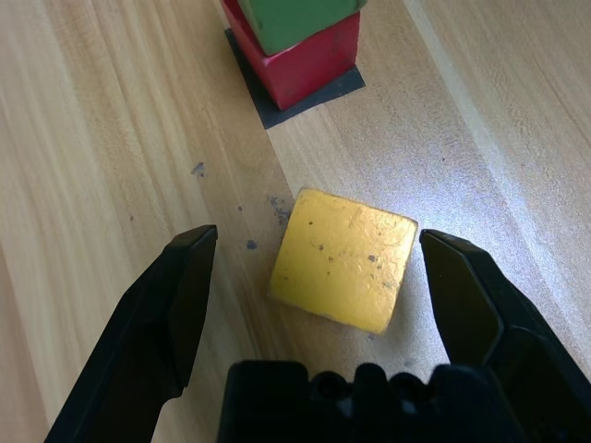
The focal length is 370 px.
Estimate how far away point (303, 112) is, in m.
0.17
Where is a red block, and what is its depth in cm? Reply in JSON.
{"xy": [292, 73], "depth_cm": 14.6}
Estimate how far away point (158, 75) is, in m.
0.18
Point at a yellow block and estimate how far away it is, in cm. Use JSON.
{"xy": [345, 249], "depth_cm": 11.7}
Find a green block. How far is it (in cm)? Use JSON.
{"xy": [282, 23], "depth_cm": 11.8}
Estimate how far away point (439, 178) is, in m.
0.15
